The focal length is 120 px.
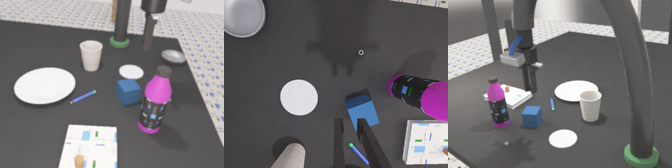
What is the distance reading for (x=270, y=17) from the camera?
250 millimetres

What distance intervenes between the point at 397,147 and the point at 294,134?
27.6cm

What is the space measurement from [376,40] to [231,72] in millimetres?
339

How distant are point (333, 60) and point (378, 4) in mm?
154

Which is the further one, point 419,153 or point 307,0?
point 419,153

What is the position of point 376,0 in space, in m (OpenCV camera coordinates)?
(0.086, -0.179, 0.253)

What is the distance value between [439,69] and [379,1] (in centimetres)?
21.6

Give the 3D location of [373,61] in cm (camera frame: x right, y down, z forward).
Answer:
(8.7, -5.3, 27.5)

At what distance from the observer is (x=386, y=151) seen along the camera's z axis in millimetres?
320

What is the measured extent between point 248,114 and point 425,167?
50.0cm

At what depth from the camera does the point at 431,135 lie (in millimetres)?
296

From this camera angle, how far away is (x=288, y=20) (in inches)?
9.95

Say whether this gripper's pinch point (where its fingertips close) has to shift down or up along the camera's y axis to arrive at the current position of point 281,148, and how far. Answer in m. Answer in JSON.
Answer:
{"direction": "down", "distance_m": 0.121}

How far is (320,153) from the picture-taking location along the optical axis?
0.313 metres

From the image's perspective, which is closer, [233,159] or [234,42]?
[234,42]

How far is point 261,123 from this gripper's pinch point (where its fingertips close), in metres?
0.259

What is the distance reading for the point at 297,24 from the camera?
0.255 metres

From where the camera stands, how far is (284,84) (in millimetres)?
277

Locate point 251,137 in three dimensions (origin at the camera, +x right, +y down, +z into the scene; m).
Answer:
(-0.213, 0.134, 0.297)

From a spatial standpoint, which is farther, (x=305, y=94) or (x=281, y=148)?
(x=281, y=148)

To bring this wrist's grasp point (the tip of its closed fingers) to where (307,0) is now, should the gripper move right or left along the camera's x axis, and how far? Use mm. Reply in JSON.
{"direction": "left", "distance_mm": 76}

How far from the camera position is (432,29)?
0.879ft

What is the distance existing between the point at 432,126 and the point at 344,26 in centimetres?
32.1

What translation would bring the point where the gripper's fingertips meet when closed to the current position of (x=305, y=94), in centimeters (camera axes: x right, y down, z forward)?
(-8.7, -2.3, 14.4)

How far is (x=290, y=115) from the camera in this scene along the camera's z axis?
0.954 ft
